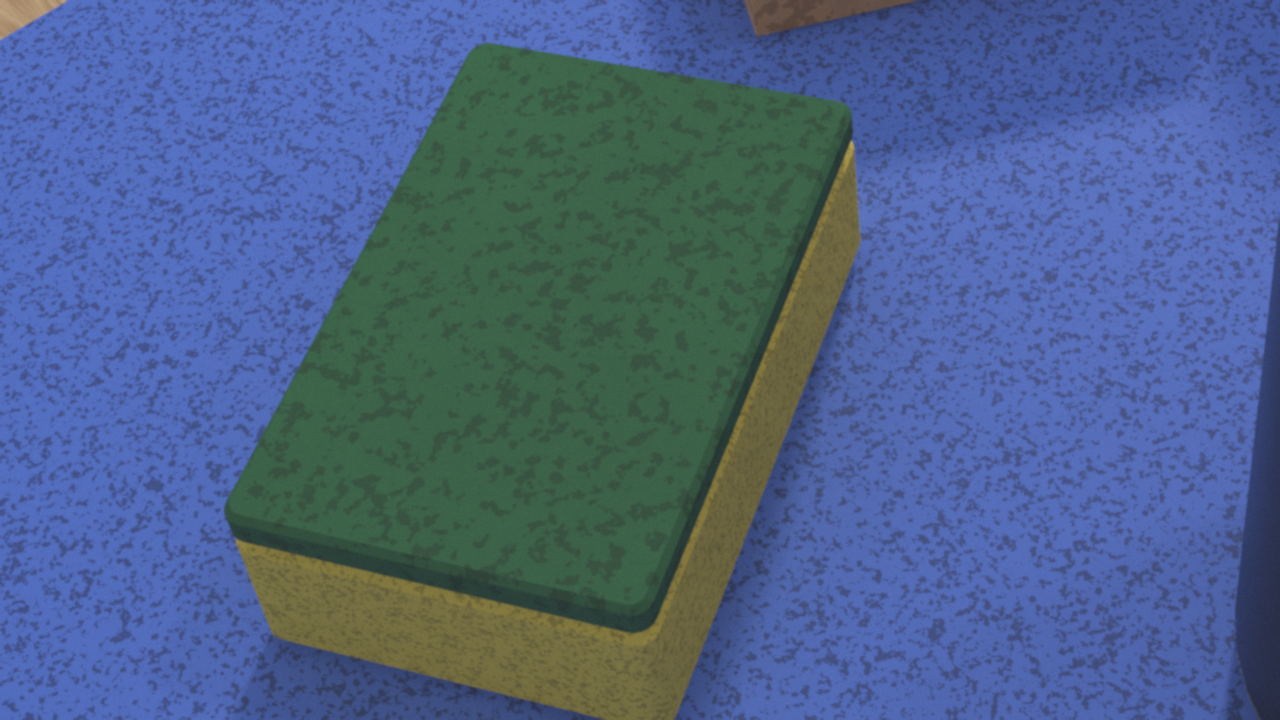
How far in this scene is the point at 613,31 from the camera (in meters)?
0.44

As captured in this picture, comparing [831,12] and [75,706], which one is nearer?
[75,706]

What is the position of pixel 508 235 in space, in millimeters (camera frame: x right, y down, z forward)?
(-19, -18, 374)

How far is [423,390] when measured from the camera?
0.36 meters

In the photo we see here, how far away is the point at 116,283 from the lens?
0.42m

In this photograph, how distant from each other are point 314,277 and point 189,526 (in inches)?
1.96

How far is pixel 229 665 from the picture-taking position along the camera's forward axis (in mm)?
369

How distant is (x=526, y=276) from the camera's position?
14.50 inches

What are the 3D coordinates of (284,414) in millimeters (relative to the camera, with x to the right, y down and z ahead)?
(-49, 7, 357)

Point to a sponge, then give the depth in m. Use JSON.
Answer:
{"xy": [556, 382], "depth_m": 0.355}

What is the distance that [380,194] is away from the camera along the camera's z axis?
42.5 cm

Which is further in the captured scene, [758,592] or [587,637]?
[758,592]

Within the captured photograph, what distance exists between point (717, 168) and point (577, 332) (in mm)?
35

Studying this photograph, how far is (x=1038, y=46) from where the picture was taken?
42.9cm

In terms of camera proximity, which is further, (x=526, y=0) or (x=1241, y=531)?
(x=526, y=0)

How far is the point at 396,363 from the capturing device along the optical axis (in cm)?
36.1

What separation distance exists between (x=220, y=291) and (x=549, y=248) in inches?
2.74
